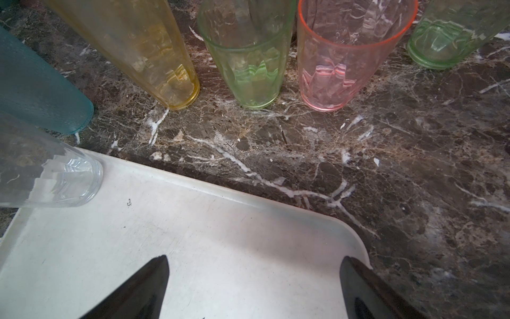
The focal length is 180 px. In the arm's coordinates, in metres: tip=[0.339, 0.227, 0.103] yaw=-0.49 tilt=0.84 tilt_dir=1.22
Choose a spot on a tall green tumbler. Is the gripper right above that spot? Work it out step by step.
Tall green tumbler: at (459, 24)
Where the gripper would land: (264, 253)
Error right in the picture ≈ 0.193 m
Error up in the picture ≈ 0.187 m
Picture right, in the arm's axes = (cos(yaw), sin(yaw)) = (cos(-0.49), sin(-0.49)) = (0.882, -0.471)
Picture up, in the arm's axes = (-sin(yaw), cos(yaw)) = (0.471, 0.882)
Move = error right · picture right + error up · picture up = 0.193 · (0.882, -0.471) + 0.187 · (0.471, 0.882) = (0.258, 0.074) m
Target = tip + move = (0.339, 0.227) + (0.258, 0.074) = (0.597, 0.301) m
Distance to move = √(0.258² + 0.074²) = 0.268 m
Lined up (within 0.02 m)? 0.268 ≥ 0.02, so no
